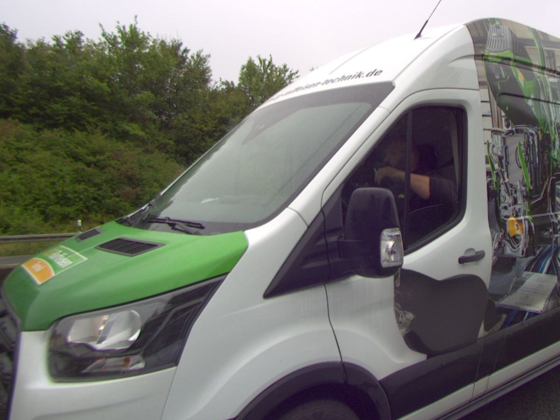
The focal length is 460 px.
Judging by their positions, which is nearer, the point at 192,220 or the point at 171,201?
the point at 192,220

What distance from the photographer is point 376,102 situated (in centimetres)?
233

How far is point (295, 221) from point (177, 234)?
1.71 meters

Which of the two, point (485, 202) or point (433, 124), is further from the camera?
point (433, 124)

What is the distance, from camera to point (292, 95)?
3.22 meters

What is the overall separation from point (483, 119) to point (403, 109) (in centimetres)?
72

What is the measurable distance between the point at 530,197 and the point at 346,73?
4.58 ft

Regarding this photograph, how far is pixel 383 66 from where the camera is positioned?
2.59 m

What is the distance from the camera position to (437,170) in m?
2.71

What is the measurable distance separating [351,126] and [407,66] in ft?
2.27

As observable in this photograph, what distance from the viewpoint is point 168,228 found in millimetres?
2293

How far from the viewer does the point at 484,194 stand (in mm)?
2545

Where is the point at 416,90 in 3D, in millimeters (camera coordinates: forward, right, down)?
(2305, 701, -594)

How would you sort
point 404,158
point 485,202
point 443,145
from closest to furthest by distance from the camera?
point 404,158 < point 485,202 < point 443,145

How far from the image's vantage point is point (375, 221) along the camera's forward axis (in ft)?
8.87

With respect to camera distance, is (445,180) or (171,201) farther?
(171,201)

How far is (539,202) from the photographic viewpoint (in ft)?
9.13

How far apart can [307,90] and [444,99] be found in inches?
39.3

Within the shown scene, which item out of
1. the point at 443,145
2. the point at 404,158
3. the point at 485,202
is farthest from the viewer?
the point at 443,145

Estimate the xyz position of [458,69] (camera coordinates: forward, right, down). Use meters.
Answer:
(2.45, 0.99, -0.75)

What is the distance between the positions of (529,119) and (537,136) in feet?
0.44

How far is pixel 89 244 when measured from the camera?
8.03ft

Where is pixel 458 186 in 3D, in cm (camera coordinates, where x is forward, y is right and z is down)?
(267, 107, -14)
